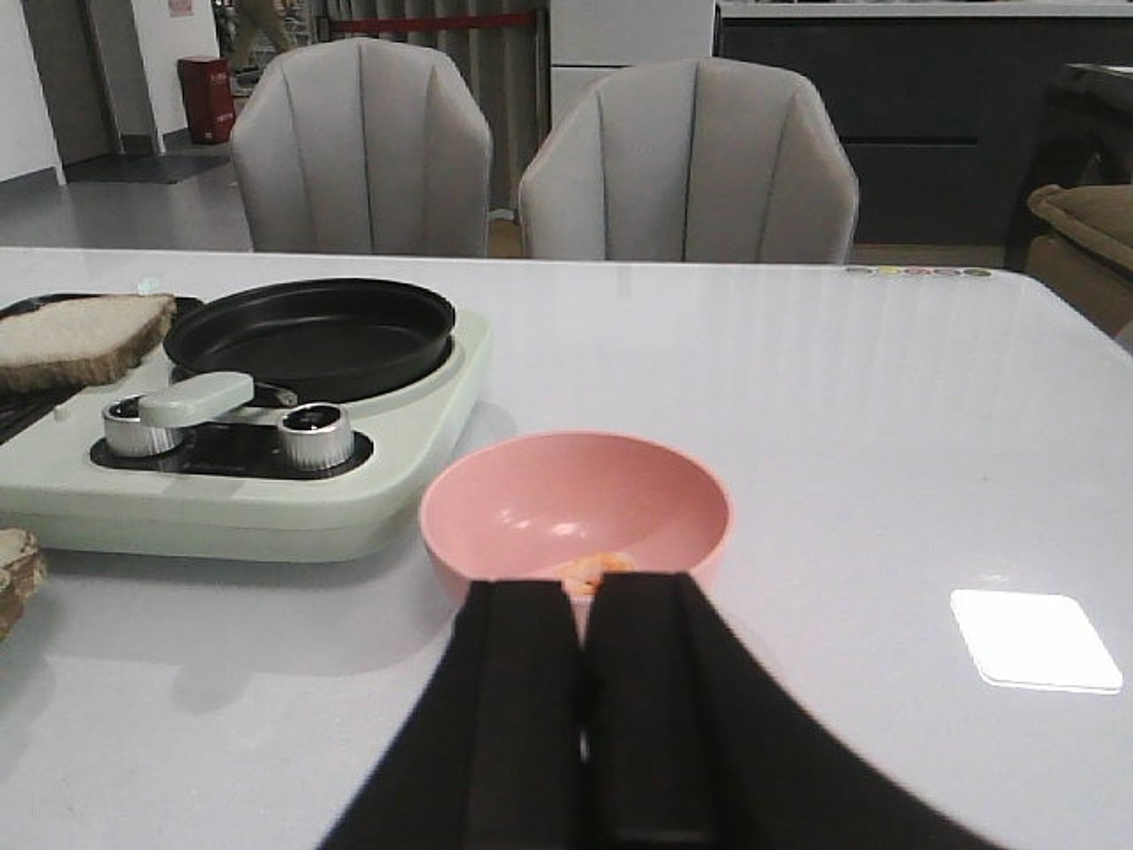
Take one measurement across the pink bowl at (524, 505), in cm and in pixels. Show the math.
True size ≈ 13.0 cm
Edge pixels: (420, 518), (729, 505)
Apparent size = √((729 - 420)² + (518 - 505)²) = 309 px
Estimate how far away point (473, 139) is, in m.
1.650
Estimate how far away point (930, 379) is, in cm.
62.9
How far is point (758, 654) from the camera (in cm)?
37.2
